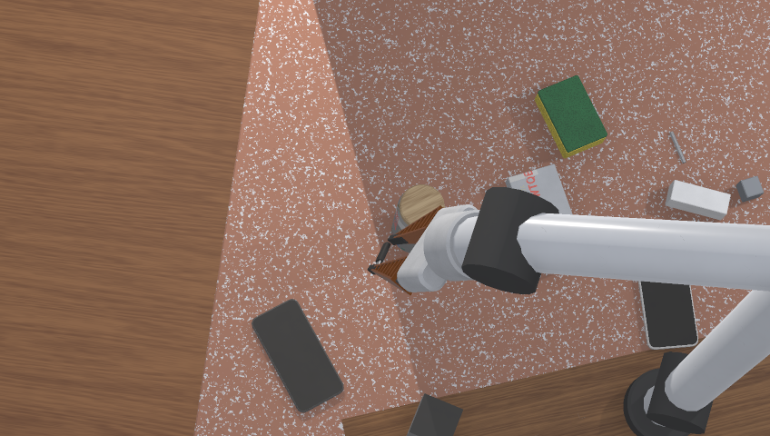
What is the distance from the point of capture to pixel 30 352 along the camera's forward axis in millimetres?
2787

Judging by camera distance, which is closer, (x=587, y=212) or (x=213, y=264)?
(x=587, y=212)

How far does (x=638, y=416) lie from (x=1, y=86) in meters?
1.42

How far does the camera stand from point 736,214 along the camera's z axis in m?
2.26

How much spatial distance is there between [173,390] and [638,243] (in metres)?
1.48

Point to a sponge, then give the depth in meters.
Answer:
(570,116), 2.243 meters

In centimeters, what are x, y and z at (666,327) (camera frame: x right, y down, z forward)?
(39.8, 15.5, 219.6)

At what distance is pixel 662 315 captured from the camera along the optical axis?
7.219 feet

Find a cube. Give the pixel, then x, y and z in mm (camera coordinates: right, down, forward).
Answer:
[749,189], at (527, -41, 2241)

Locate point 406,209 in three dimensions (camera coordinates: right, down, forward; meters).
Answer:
(0.029, -0.012, 2.083)

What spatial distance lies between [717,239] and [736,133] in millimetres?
904

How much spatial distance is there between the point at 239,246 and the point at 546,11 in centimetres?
58.2

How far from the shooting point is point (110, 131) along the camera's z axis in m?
2.91

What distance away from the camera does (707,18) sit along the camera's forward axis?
2.34m

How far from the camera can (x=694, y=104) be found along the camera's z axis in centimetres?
229.9

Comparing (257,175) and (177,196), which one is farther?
(177,196)

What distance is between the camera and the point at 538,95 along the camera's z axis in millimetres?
2254

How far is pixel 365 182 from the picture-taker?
2.23m

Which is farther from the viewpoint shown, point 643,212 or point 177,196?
point 177,196
